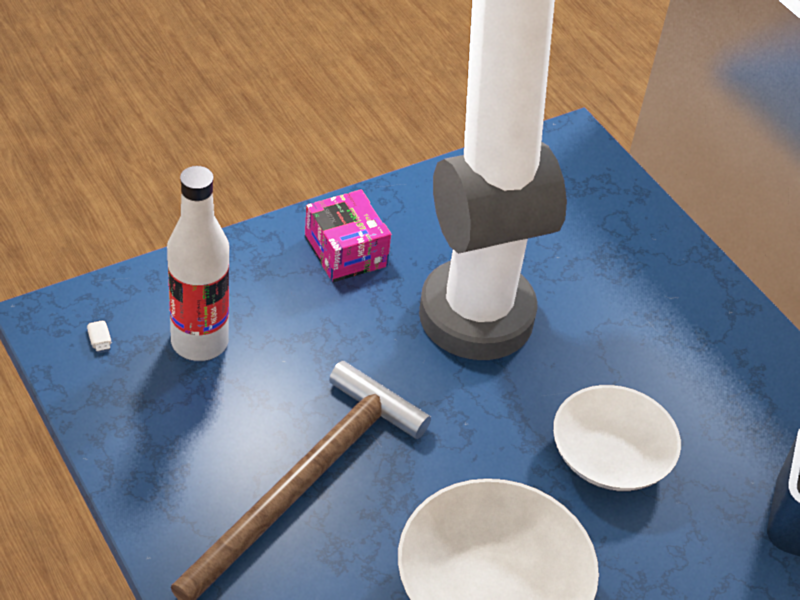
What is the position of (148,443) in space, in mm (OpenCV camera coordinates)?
(-247, 141, 1457)

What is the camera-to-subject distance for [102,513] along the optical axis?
1398mm

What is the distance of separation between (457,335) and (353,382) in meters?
0.12

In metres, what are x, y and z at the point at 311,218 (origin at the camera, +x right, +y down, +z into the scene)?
(-0.097, -0.090, 1.626)

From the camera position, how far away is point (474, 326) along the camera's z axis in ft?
5.09

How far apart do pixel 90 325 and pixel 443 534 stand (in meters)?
0.44

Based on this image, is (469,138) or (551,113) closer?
(469,138)

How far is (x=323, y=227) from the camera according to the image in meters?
1.61

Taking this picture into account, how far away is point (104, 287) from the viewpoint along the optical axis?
1591 mm

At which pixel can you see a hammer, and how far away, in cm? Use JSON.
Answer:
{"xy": [304, 473], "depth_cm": 141.9}

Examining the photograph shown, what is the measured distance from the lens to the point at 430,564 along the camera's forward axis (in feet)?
4.52

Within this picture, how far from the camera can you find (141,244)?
292.9 centimetres

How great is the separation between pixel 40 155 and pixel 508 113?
6.254 feet

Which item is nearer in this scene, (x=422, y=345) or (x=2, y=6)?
(x=422, y=345)

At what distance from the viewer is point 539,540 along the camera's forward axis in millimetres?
1402

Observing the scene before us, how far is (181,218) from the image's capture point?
4.645 feet

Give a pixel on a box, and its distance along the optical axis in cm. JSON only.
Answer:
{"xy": [347, 235], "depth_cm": 160.2}

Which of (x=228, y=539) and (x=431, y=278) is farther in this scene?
(x=431, y=278)

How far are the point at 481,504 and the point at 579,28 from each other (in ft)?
7.58
